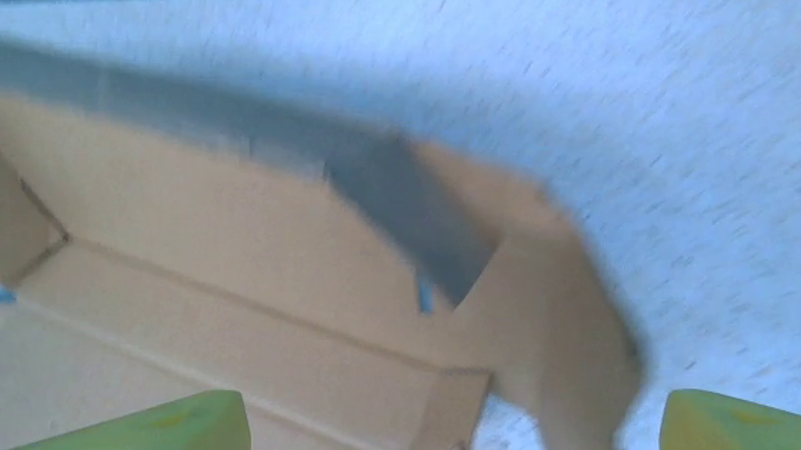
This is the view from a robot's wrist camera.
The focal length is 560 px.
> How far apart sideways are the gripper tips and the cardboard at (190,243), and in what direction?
Left by 143 mm
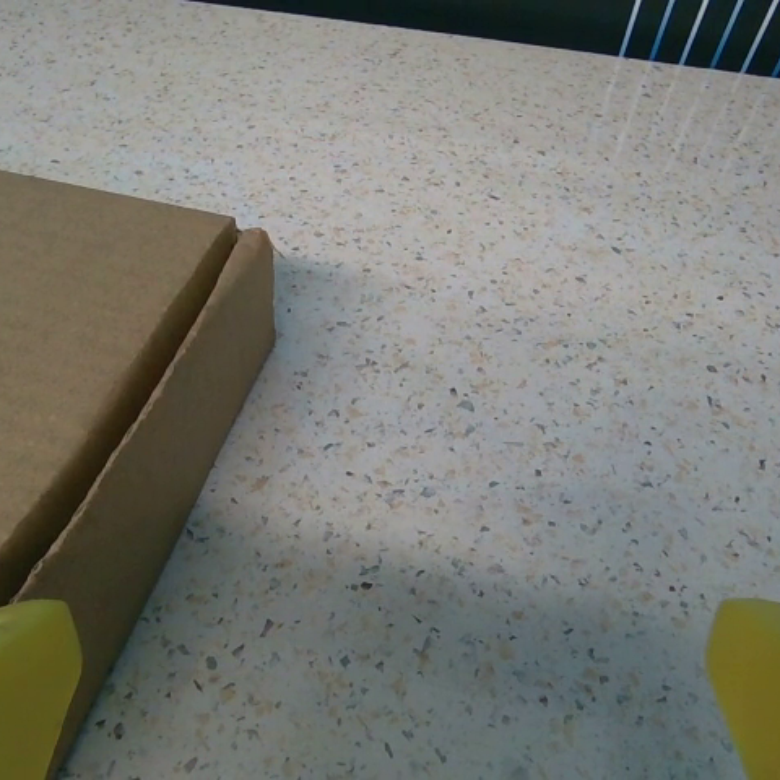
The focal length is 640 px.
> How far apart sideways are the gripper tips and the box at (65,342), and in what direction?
Left by 75 mm
